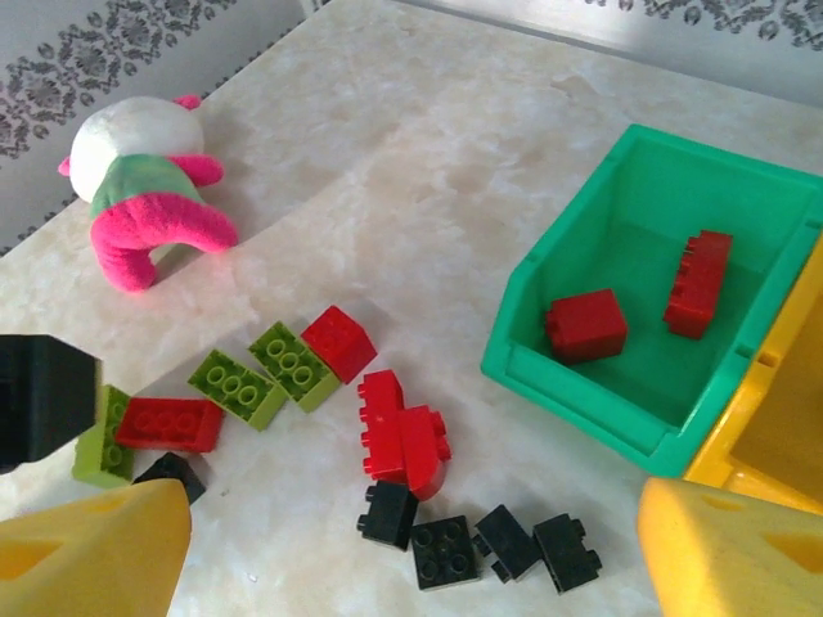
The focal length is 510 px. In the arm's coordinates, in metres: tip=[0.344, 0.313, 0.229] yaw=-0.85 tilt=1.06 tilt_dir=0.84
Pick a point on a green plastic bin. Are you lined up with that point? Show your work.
Green plastic bin: at (579, 244)
Where the gripper would land, going straight down: (495, 602)
Error right in the image ≈ 0.076 m
Error up in the image ≈ 0.191 m
Image right, in the arm's axes = (cos(yaw), sin(yaw)) = (cos(-0.85), sin(-0.85)) = (0.660, -0.751)
Image up, in the arm's axes = (-sin(yaw), cos(yaw)) = (0.751, 0.660)
Move = error right · image right + error up · image up = 0.076 · (0.660, -0.751) + 0.191 · (0.751, 0.660) = (0.194, 0.069) m
Target = tip + move = (0.344, 0.313) + (0.194, 0.069) = (0.538, 0.382) m
Distance to move = √(0.194² + 0.069²) = 0.206 m
Lined up (within 0.02 m)? 0.206 ≥ 0.02, so no
